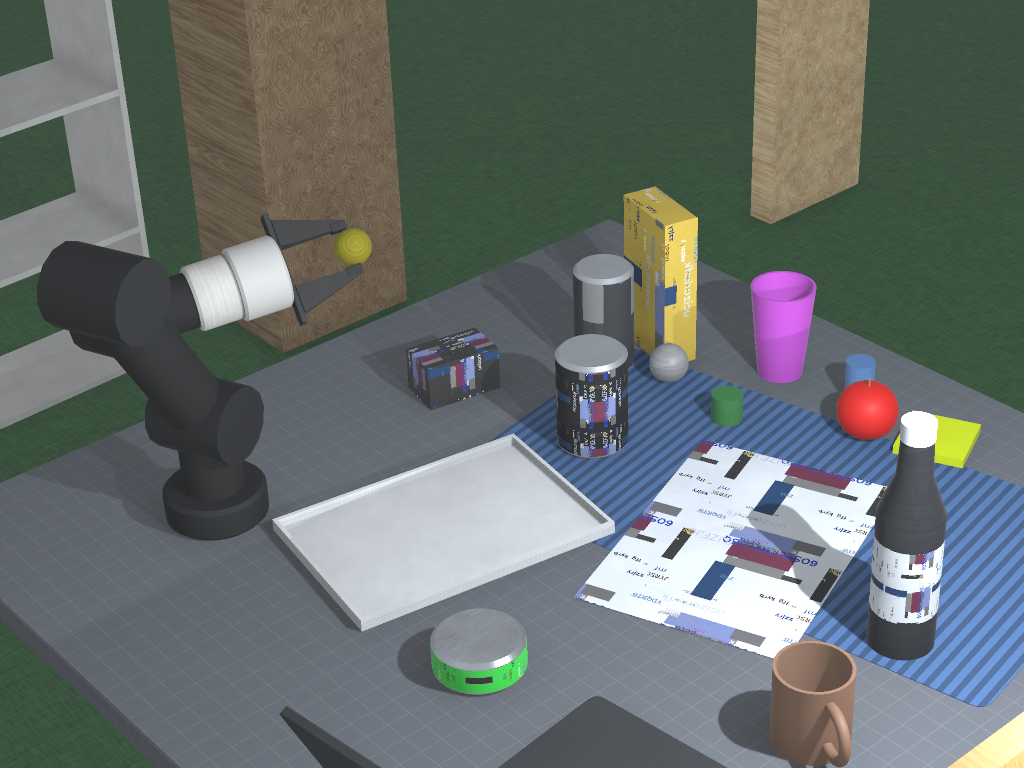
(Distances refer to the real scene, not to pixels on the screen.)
point-to-point distance the spot at column 302, row 550–the spot at column 608, row 369:
0.35m
depth to the cylinder at pixel column 727, row 405:
2.03m
sensor-to-spot at column 453, row 515 distance:
1.92m
camera depth of the cup at pixel column 781, row 323:
2.07m
range the ball at pixel column 352, row 246 to the cylinder at pixel column 727, row 405:
0.43m
farther one between the box at pixel column 662, row 269 and the spot at column 383, row 183:
The spot at column 383, row 183
the ball at pixel column 352, row 246 depth value:
2.05m
the spot at column 302, row 550 observed depth:
1.86m
